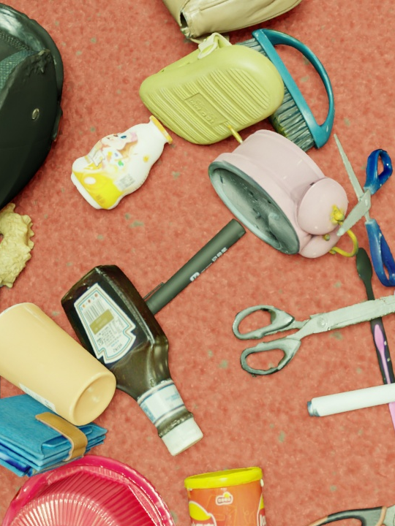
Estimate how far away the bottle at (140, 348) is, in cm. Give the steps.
Opposite edges: (80, 278), (196, 443)
True span across the view ≈ 19.8 cm
Apparent span = √((196 - 80)² + (443 - 278)²) = 202 px
Focal length ≈ 670 px
Distance = focal length · true span / apparent span = 670 · 19.8 / 202 = 65.7 cm
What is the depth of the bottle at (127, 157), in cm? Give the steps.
Opposite edges: (81, 194), (164, 128)
True span across the view ≈ 11.2 cm
Apparent span = √((164 - 81)² + (194 - 128)²) = 106 px
Distance = focal length · true span / apparent span = 670 · 11.2 / 106 = 70.8 cm
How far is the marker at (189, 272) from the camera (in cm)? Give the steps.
Opposite edges: (148, 307), (241, 224)
True span across the view ≈ 12.7 cm
Apparent span = √((241 - 148)² + (307 - 224)²) = 125 px
Distance = focal length · true span / apparent span = 670 · 12.7 / 125 = 68.1 cm
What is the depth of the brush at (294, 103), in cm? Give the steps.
Opposite edges: (268, 29), (319, 147)
True span across the view ≈ 13.0 cm
Apparent span = √((319 - 268)² + (147 - 29)²) = 129 px
Distance = focal length · true span / apparent span = 670 · 13.0 / 129 = 67.5 cm
